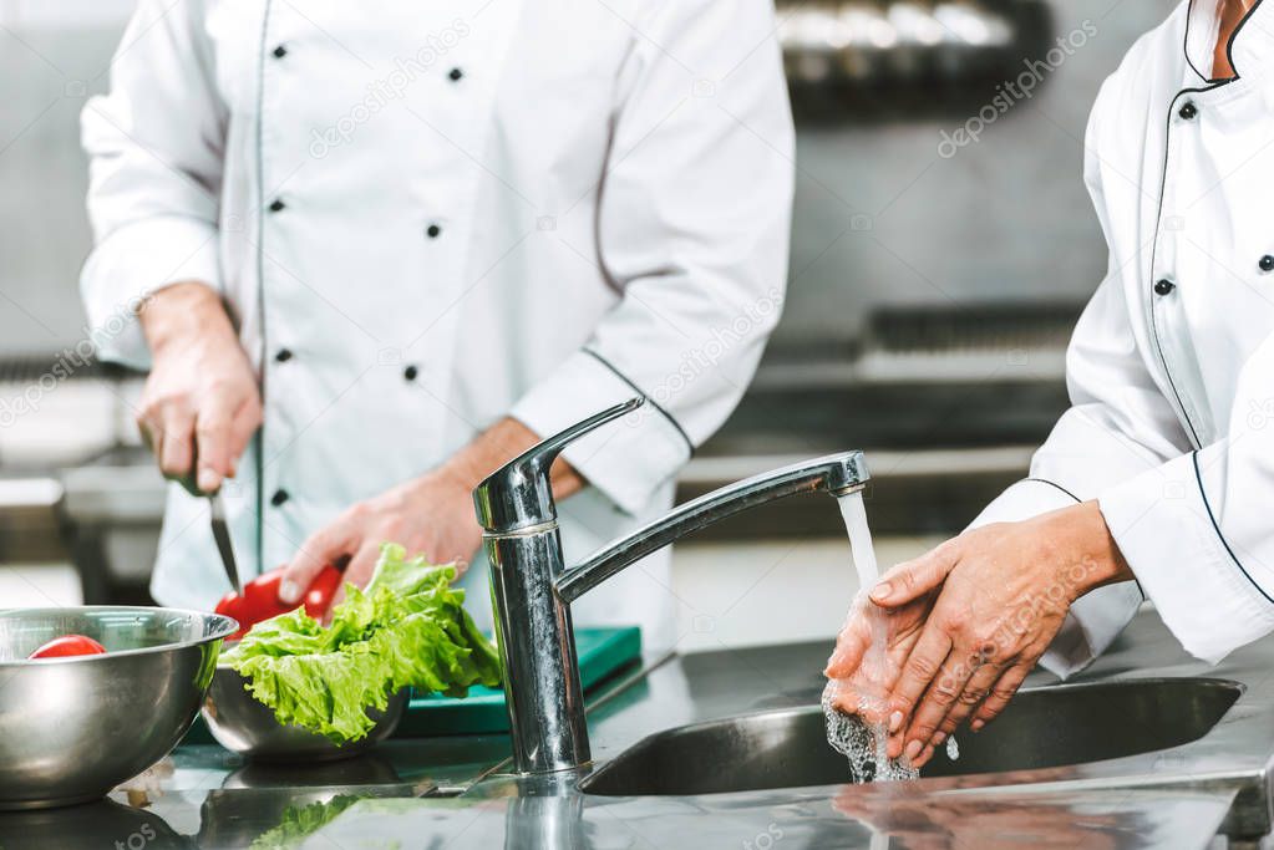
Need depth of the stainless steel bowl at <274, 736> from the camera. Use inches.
Approx. 63 inches
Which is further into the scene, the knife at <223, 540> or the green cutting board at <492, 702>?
The knife
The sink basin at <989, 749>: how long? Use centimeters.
Approx. 50 centimeters
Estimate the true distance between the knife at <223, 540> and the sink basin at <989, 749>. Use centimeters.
Approx. 70 centimeters
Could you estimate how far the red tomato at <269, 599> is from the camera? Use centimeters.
Approx. 184 centimeters
